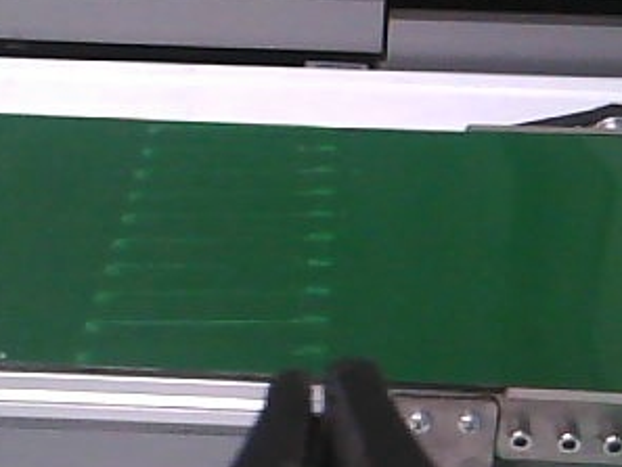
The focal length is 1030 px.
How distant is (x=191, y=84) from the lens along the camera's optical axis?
0.61 metres

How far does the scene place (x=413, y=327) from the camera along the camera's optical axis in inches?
13.61

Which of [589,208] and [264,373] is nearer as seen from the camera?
[264,373]

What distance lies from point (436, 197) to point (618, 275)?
0.07m

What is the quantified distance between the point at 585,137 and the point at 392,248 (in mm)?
115

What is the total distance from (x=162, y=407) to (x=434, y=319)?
9.4 centimetres

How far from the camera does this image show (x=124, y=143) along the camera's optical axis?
429mm

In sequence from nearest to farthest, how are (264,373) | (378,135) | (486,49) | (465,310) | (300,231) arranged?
(264,373) < (465,310) < (300,231) < (378,135) < (486,49)

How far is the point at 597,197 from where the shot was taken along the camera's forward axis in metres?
0.40

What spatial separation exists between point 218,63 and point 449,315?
329mm

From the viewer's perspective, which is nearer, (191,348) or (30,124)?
(191,348)

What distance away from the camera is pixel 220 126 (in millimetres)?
440

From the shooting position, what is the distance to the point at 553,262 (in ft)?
1.22

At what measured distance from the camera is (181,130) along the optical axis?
43.7cm

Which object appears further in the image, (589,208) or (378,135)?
(378,135)

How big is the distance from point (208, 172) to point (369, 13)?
23.0 cm

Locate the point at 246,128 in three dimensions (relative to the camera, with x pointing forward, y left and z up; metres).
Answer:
(0.438, 0.028, 0.045)

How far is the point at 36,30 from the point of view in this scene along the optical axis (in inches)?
24.43

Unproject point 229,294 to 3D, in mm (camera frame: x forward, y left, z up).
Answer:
(358, 28, -21)

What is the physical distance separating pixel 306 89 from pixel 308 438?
20.46 inches

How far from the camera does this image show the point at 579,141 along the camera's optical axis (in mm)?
434

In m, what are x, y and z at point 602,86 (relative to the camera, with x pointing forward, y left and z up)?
(0.611, -0.174, 0.087)

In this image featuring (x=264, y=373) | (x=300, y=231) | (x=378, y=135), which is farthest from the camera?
(x=378, y=135)
